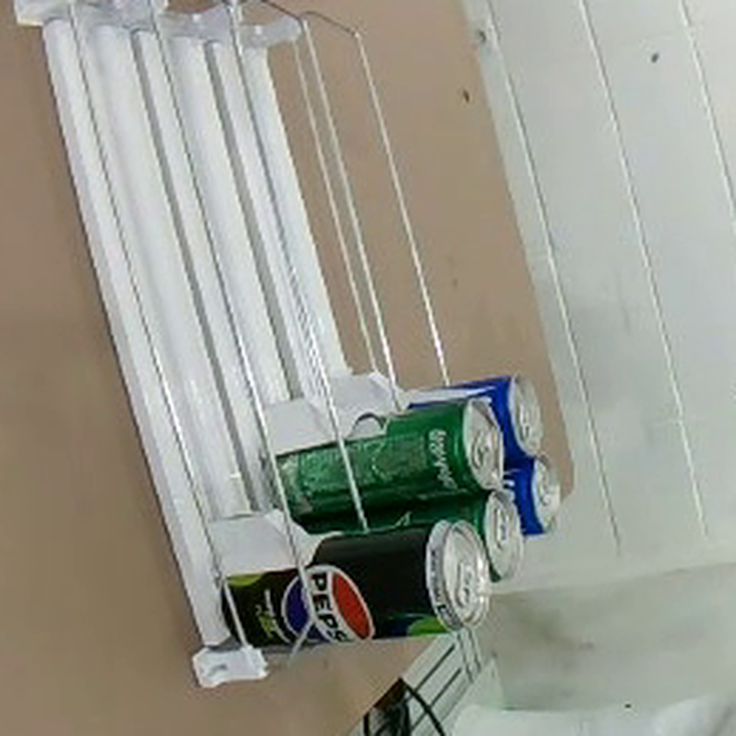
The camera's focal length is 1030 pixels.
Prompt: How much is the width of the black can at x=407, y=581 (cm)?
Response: Approximately 5.2cm

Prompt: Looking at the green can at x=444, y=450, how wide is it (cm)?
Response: Approximately 4.3cm

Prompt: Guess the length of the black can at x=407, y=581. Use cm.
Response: Approximately 13.7cm

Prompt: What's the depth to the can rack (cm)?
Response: Approximately 56.6cm

